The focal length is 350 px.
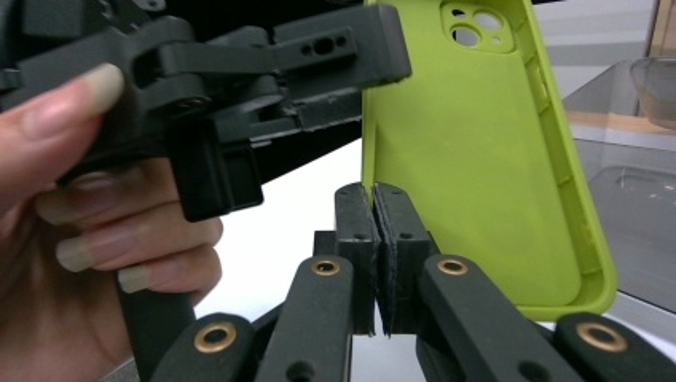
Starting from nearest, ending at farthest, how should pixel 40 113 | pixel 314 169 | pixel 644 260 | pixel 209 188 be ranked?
pixel 40 113 < pixel 209 188 < pixel 644 260 < pixel 314 169

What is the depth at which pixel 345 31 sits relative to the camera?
3.45 inches

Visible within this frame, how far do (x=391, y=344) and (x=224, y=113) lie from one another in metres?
0.184

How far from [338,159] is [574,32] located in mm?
1247

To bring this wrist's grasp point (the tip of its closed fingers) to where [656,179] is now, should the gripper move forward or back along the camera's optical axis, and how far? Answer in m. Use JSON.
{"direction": "forward", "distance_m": 0.057}

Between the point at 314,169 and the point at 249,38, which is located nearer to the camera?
the point at 249,38

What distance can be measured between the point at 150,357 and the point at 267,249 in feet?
0.741

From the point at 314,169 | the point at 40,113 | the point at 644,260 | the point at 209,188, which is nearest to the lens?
the point at 40,113

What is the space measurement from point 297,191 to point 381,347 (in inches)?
9.60

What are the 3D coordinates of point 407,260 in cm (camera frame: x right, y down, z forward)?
(1.9, 1.8, 9.1)

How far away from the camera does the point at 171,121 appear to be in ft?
0.274

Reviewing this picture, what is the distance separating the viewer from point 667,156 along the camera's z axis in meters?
0.162

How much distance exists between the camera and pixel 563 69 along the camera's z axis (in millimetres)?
1314

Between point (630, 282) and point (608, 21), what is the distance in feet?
4.409

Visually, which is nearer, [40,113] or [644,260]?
[40,113]

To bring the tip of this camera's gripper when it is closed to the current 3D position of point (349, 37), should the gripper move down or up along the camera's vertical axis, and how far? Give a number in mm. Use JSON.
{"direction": "up", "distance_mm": 48}

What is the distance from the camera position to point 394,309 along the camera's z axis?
93 millimetres

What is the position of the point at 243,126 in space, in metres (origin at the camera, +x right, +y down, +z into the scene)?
(-0.038, -0.027, 0.141)

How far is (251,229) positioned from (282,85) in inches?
11.86

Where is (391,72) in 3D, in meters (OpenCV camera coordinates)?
(0.014, -0.030, 0.087)

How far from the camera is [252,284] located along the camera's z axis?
0.972 ft

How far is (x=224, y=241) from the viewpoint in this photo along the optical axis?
0.367 metres

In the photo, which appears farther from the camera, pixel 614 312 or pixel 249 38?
pixel 614 312

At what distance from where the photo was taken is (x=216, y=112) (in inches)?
3.47

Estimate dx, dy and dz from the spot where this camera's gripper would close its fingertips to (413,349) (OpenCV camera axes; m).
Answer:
(0.038, 0.089, 0.099)

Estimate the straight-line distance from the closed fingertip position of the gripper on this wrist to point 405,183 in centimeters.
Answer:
5.7

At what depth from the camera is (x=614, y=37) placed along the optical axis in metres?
1.148
